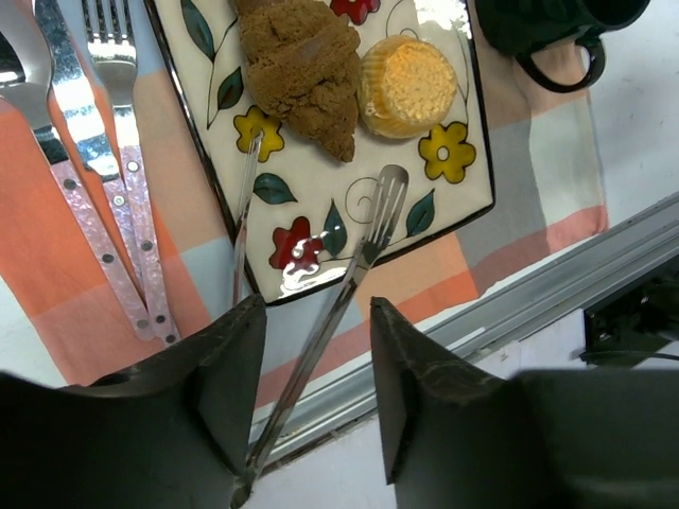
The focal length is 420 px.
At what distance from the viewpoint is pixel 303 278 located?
0.947 feet

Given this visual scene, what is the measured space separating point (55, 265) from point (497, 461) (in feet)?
0.858

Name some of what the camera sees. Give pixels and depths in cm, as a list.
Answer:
- plate (308,202): 28.6 cm

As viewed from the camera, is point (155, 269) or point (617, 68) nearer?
point (155, 269)

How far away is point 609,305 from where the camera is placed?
1.474 feet

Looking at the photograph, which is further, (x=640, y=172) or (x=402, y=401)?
(x=640, y=172)

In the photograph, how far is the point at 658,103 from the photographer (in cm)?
43.4

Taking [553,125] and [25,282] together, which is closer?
[25,282]

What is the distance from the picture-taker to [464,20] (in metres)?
0.300

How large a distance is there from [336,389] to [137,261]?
0.182 metres

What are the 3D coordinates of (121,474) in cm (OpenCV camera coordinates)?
(-2.9, 3.0, 5.7)

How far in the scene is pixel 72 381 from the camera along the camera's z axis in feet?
0.822

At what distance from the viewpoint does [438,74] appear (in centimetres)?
26.6

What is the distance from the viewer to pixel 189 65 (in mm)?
236

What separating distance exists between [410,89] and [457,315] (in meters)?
0.201

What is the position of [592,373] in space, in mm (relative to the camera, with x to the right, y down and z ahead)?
(22, 10, 34)

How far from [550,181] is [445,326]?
0.548 ft

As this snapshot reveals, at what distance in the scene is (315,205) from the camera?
0.947 ft
